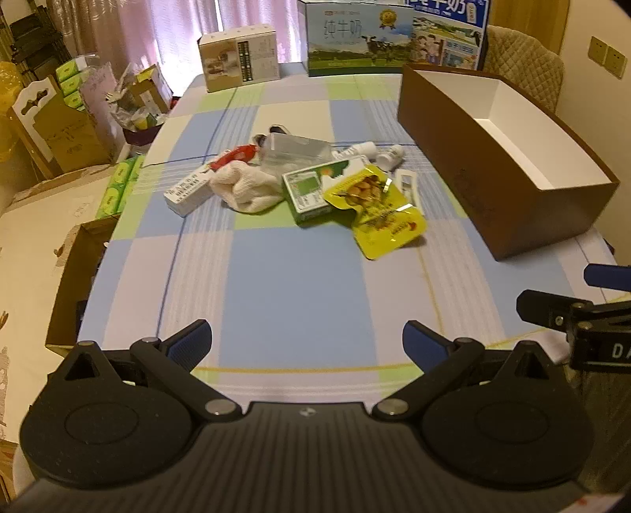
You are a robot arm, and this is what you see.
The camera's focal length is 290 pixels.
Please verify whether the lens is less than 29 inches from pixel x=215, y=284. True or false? true
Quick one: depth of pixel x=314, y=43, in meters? 0.562
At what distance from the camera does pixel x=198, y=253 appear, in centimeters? 33.2
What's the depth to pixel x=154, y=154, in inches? 18.5
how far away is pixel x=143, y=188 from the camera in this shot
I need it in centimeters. 41.4
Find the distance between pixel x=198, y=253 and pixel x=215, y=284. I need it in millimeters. 51
